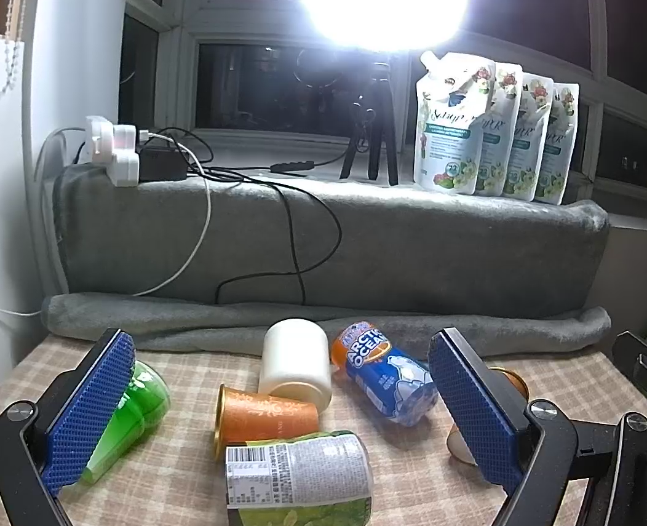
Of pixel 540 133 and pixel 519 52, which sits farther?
pixel 519 52

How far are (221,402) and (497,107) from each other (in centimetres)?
57.2

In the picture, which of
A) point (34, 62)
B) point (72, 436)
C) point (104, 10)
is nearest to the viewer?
point (72, 436)

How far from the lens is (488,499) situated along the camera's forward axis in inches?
10.73

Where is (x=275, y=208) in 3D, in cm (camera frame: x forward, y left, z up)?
(43.2, 5.5, 6.3)

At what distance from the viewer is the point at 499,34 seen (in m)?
1.055

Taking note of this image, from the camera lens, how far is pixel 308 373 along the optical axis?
339 mm

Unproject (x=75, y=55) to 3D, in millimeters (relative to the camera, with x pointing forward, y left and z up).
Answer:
(435, 386, 322)

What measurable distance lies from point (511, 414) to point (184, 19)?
1.238 meters

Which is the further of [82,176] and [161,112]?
[161,112]

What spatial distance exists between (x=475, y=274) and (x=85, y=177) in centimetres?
52.7

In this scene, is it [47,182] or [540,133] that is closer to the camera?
[47,182]

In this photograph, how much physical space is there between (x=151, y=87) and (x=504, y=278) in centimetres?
104.1

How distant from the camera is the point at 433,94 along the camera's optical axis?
1.771 feet

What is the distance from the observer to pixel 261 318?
0.457 m

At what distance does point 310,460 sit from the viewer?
0.229 m

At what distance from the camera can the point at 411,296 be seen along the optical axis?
491 millimetres

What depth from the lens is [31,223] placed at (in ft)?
1.347

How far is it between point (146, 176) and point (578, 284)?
2.161 feet

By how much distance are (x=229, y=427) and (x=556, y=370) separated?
447mm

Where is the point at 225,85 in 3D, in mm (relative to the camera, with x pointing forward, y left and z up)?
(1088, 307, 565)

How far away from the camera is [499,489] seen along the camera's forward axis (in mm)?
284

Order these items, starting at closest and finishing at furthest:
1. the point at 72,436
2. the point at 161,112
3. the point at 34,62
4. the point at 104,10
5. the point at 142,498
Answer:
the point at 72,436
the point at 142,498
the point at 34,62
the point at 104,10
the point at 161,112
